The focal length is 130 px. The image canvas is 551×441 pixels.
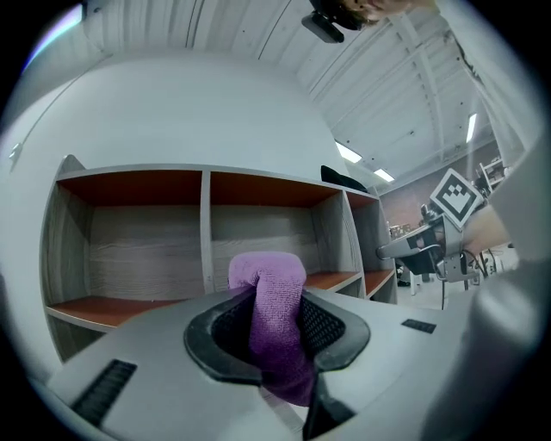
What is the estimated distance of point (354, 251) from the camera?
27.9 centimetres

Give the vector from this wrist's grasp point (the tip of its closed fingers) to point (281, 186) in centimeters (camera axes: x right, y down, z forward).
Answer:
(0.5, -12.1, 14.4)

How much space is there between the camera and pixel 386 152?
2.320 meters

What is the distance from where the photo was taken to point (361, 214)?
49.3 cm

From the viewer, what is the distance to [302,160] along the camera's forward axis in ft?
1.585

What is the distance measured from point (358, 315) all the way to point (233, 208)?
30.5 cm

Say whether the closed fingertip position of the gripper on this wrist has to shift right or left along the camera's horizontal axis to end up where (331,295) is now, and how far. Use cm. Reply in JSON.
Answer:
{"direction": "right", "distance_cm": 3.3}

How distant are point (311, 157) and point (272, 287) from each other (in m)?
0.560

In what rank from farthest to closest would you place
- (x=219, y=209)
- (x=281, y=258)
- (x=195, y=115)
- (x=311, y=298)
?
(x=195, y=115) > (x=219, y=209) > (x=281, y=258) > (x=311, y=298)

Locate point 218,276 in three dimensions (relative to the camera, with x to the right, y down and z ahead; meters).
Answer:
(-0.122, 0.120, 0.253)

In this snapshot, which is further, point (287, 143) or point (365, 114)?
point (365, 114)

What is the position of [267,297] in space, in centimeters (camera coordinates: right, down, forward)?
(-0.6, 5.6, 8.6)

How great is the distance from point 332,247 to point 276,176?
248 millimetres

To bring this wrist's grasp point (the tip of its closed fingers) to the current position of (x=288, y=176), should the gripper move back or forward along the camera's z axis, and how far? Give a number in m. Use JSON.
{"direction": "forward", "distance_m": 0.124}

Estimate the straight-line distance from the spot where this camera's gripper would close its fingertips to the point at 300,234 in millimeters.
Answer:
275

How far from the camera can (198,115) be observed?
0.338 m

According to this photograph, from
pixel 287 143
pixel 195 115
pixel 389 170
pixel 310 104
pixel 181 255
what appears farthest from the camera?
pixel 389 170

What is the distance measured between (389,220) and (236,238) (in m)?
5.576

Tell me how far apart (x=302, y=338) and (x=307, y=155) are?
578mm

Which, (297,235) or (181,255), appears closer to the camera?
(181,255)

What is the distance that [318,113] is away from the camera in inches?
29.76

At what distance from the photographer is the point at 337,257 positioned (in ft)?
1.057

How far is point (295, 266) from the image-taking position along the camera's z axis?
0.103 m

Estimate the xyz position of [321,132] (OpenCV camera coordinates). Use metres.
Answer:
(0.271, -0.516, 0.652)

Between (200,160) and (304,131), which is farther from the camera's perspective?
(304,131)

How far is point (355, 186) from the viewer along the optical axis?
0.418 metres

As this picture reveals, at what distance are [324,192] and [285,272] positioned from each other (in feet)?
0.874
